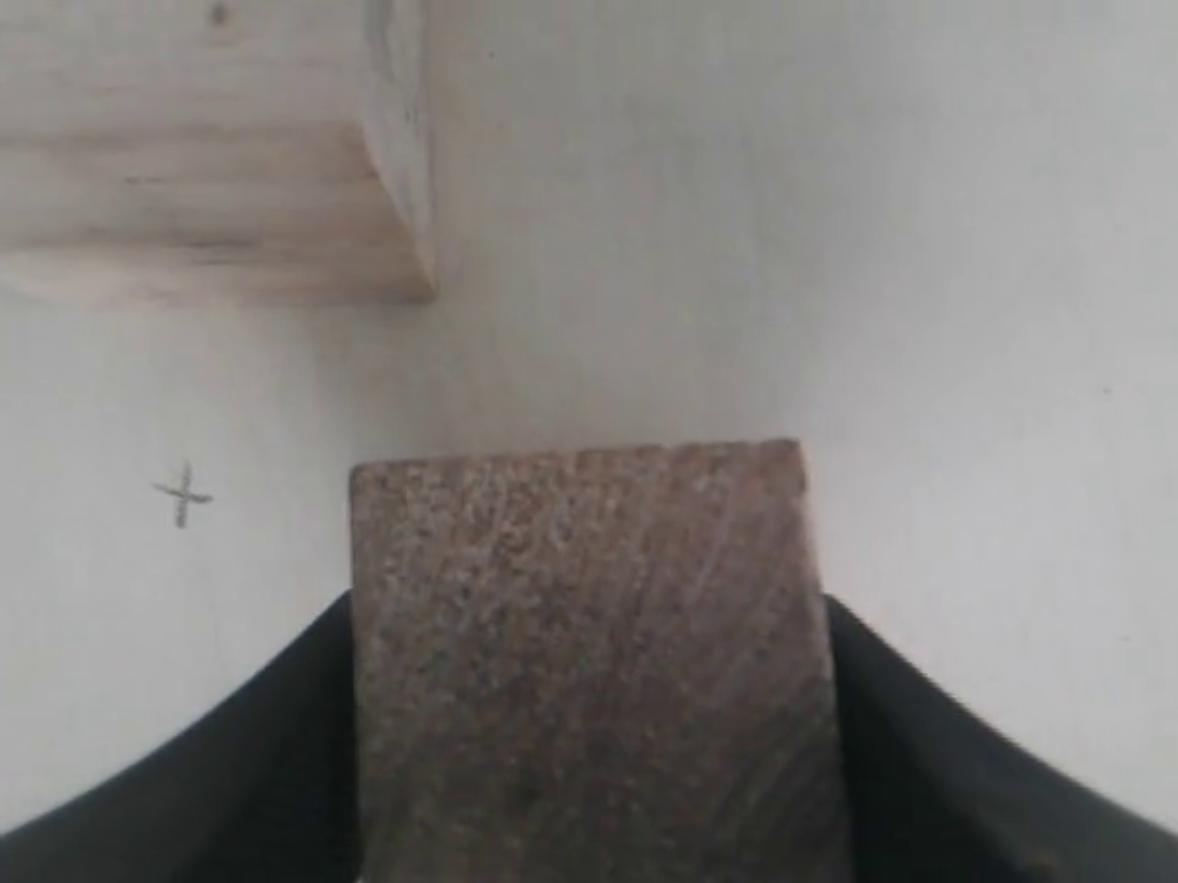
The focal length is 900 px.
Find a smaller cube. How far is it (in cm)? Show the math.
Position in the image: (580, 554)
Endpoints: (355, 683), (830, 660)
Apparent size = sqrt((830 - 355)^2 + (683 - 660)^2) = 476 px
Real size ≈ 4.6 cm
Distance = focal length * real size / apparent size = 900 * 4.6 / 476 = 8.7 cm
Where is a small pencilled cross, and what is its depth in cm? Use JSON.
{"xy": [181, 493], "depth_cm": 14.1}
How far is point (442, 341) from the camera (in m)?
0.15
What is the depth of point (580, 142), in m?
0.15
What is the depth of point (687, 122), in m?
0.15
